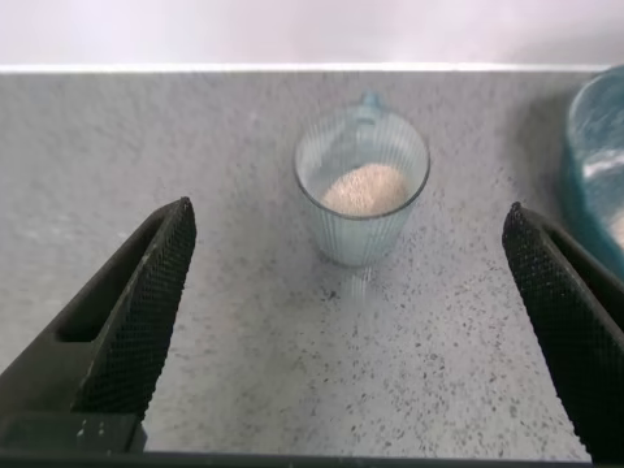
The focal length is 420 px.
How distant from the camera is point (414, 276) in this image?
13.21 inches

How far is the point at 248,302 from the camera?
0.336 meters

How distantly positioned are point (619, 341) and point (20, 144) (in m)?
0.494

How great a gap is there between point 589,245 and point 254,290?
0.806 feet

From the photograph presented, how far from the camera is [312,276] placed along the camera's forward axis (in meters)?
0.341

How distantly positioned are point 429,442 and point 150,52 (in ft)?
1.417

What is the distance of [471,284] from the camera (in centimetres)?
33.0

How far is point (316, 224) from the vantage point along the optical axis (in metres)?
0.285

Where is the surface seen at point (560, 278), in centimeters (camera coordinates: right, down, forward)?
(5.6, 1.0, 9.4)

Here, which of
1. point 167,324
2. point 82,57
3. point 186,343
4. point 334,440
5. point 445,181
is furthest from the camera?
point 82,57

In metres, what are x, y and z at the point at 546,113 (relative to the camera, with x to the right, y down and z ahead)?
(0.218, -0.112, 0.388)

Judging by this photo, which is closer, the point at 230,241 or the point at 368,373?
the point at 368,373

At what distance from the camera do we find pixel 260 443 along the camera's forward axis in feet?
0.967

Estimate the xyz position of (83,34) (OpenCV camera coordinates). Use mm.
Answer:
(-223, -195, 407)

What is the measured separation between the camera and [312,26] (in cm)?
38.6

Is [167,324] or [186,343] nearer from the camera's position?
[167,324]

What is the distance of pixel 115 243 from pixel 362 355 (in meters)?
0.229

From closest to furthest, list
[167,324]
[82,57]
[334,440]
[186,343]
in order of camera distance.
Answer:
[167,324]
[334,440]
[186,343]
[82,57]

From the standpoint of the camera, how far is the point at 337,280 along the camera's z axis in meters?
0.338

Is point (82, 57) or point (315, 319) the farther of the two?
point (82, 57)

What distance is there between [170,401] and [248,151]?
0.222m

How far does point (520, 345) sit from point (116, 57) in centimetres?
46.2

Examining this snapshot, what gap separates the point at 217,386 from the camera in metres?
0.312
